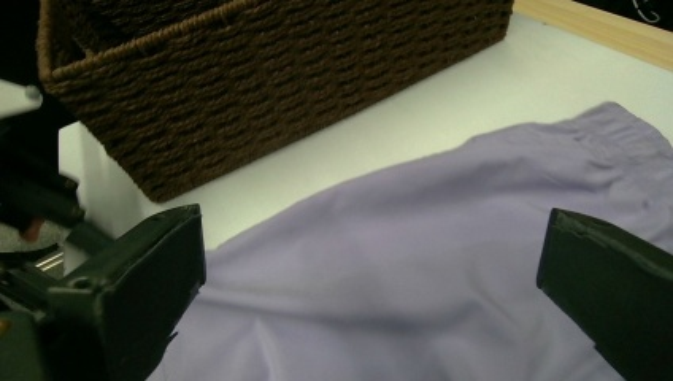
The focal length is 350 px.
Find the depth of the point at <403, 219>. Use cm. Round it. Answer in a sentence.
The picture puts the point at <403, 219> at a depth of 24 centimetres.

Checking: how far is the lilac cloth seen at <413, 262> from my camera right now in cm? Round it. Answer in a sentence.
Along the camera's viewing axis, the lilac cloth seen at <413, 262> is 22 centimetres out.

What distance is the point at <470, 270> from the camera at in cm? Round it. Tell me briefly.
The point at <470, 270> is at a depth of 21 centimetres.

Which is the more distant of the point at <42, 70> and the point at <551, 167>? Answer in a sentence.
Of the point at <42, 70> and the point at <551, 167>, the one farther from the camera is the point at <551, 167>.

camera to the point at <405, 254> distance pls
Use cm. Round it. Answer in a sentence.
The point at <405, 254> lies at roughly 23 centimetres from the camera.

